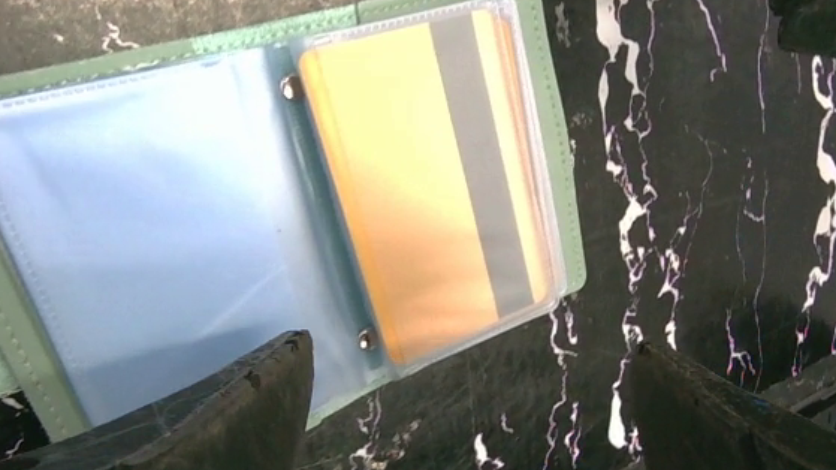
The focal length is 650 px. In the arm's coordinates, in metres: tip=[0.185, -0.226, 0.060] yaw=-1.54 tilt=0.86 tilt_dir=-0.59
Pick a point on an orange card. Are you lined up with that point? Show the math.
Orange card: at (413, 193)
Spot straight below the gripper: (398, 316)
Gap right in the image ≈ 0.005 m
Gap up in the image ≈ 0.033 m
Image right, in the arm's axes = (cos(yaw), sin(yaw)) = (cos(-1.54), sin(-1.54)) = (0.031, -1.000)
Image up, in the arm's axes = (-sin(yaw), cos(yaw)) = (1.000, 0.031)
Move = gap right × image right + gap up × image up = 0.005 × (0.031, -1.000) + 0.033 × (1.000, 0.031) = (0.033, -0.004) m
Goal = tip + move = (0.185, -0.226) + (0.033, -0.004) = (0.218, -0.230) m
Length of the move = √(0.033² + (-0.004)²) = 0.033 m
Lined up (within 0.02 m)? 0.033 ≥ 0.02, so no
